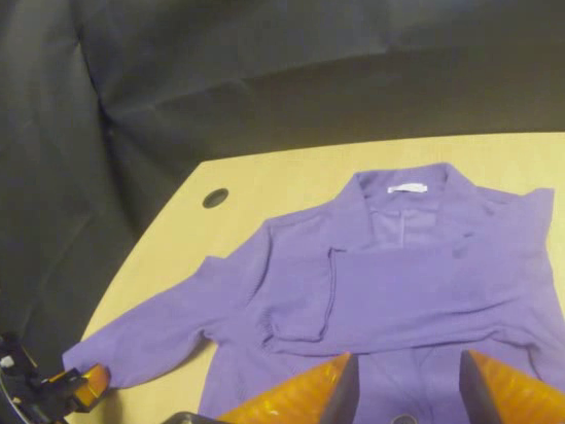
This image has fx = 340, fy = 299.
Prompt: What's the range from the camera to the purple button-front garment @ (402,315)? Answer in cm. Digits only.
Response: 28.2

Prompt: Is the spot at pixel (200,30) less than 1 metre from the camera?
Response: yes

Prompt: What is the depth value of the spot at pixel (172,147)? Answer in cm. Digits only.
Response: 84.0

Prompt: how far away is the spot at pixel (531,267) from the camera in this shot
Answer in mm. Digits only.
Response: 245

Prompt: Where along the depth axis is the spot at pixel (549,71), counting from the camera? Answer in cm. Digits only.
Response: 34.4

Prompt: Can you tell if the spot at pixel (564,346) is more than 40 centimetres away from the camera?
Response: no

